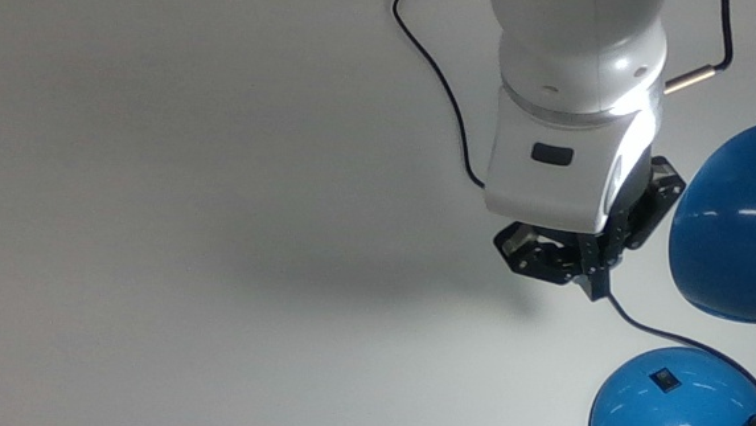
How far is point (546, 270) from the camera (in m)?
0.75
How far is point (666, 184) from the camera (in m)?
0.74
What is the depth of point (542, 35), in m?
0.56
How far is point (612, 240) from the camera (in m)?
0.74
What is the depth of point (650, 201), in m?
0.75
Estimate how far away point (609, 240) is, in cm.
74.4
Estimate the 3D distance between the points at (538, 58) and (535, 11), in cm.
3.5
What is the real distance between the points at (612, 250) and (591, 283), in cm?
3.7
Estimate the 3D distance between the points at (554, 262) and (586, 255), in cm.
2.1
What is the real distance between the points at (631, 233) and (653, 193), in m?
0.03
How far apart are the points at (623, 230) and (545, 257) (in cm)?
5.2
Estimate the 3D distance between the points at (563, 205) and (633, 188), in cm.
9.2
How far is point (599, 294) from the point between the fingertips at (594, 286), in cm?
1.3
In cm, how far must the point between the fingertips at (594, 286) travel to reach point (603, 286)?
1.6
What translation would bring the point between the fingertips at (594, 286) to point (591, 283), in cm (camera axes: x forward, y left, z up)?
-2.2, 0.4, 0.1
